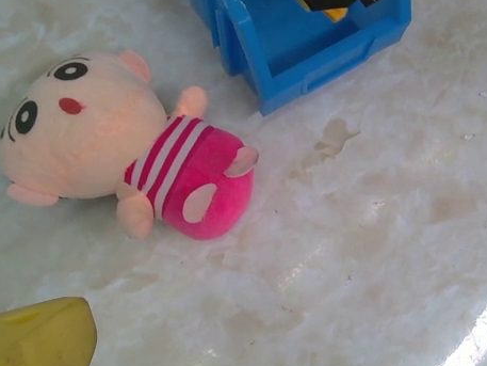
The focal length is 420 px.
How much does the wrist need to advance for the fingertips to be even with the bin at column 317, row 60 (inches)?
11.2 inches.
Is the bin at column 317, row 60 left or right of the robot hand?
Right.
